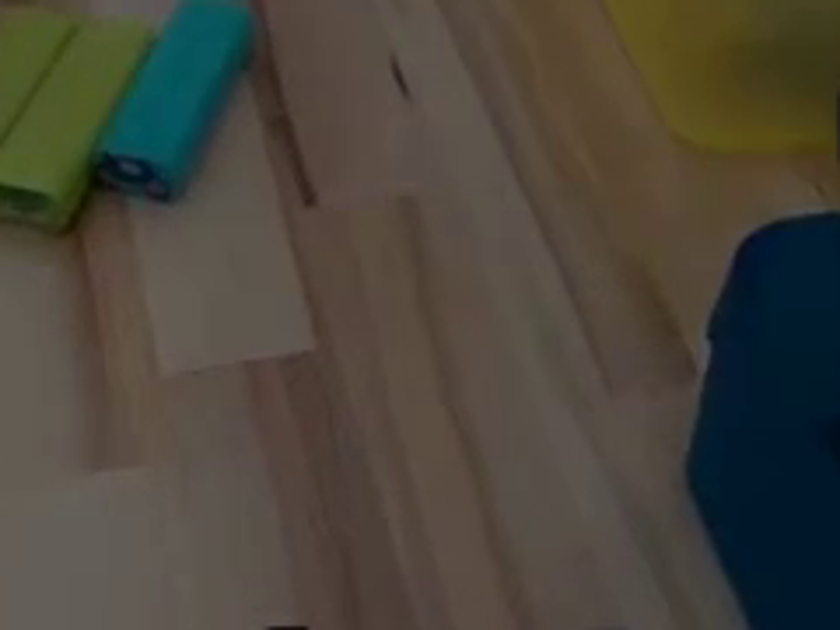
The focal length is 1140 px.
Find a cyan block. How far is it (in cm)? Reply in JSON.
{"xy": [180, 92], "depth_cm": 33.1}
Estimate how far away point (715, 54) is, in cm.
31.2
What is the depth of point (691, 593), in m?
0.264
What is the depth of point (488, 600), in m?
0.262
